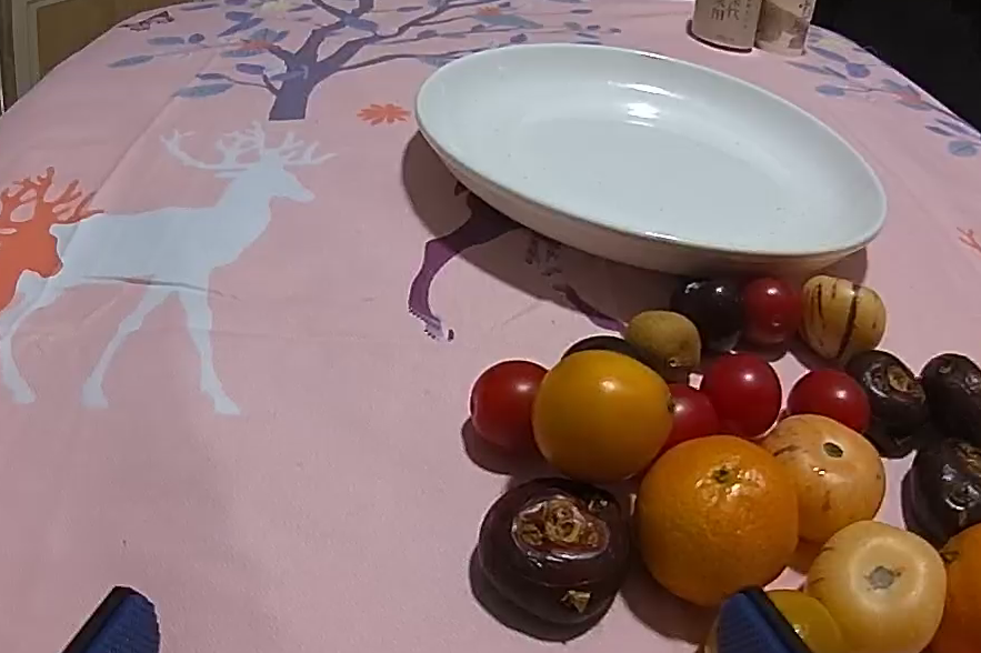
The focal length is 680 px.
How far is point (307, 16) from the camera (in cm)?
58.1
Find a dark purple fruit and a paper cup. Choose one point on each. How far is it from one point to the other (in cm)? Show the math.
Dark purple fruit: pixel (553, 543), depth ≈ 17.3 cm
Paper cup: pixel (788, 7), depth ≈ 52.7 cm
Difference across the image ≈ 53.7 cm
Depth difference = 52.7 - 17.3 = 35.4 cm
Total distance = √(difference across the image² + depth difference²) = √(53.7² + 35.4²) = 64.3 cm
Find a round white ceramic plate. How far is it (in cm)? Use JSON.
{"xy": [633, 157], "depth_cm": 35.6}
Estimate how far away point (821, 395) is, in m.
0.21
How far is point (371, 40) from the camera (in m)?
0.51
